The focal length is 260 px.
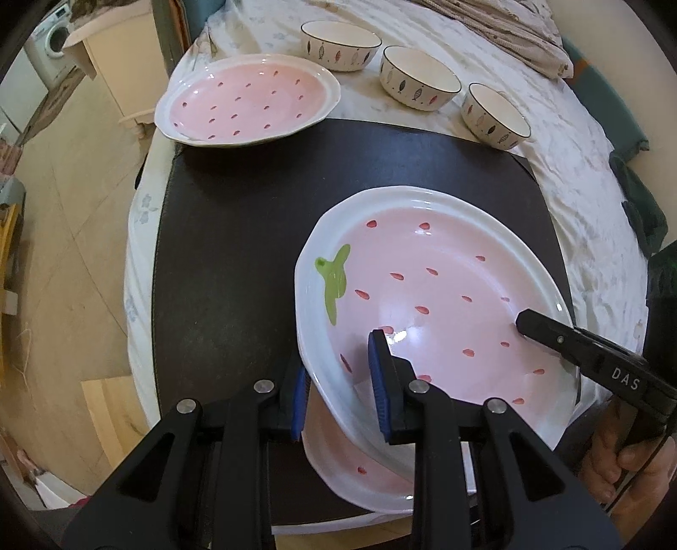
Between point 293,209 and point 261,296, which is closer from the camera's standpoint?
point 261,296

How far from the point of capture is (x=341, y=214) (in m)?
0.142

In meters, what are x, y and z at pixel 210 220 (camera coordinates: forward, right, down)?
(0.197, -0.109, -0.043)

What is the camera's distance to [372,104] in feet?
0.892

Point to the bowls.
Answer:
(418, 78)

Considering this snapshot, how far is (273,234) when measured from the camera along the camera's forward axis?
20.5 centimetres

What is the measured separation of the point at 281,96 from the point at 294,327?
25.2cm

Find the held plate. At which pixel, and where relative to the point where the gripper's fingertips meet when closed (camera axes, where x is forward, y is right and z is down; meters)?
(436, 296), offset (0.031, 0.063, -0.019)

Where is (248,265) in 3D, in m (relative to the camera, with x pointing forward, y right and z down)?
(0.194, -0.071, -0.005)

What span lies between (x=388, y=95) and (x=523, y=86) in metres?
0.467

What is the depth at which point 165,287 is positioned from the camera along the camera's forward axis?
17.6 centimetres

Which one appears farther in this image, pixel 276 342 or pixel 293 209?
pixel 293 209

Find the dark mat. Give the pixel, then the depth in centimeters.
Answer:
[228, 236], 19.7 centimeters

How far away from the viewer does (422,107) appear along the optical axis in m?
0.276

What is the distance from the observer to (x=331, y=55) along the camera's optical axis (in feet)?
0.805

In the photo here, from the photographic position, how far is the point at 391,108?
0.909ft

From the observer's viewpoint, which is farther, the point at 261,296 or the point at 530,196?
the point at 530,196

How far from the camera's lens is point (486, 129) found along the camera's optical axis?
27.0cm

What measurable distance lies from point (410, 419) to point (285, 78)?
0.352 metres

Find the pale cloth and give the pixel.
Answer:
(571, 140)

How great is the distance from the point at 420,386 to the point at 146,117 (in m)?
1.025
